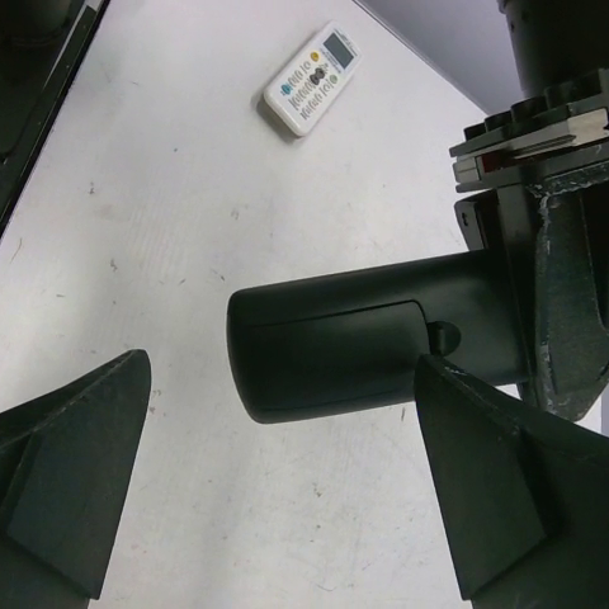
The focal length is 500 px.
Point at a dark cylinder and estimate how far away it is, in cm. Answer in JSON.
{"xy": [570, 38], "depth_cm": 13.5}
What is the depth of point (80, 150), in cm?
32.9
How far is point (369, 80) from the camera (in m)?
0.502
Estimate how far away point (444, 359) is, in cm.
13.8
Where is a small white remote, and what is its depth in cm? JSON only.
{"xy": [311, 81], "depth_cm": 42.6}
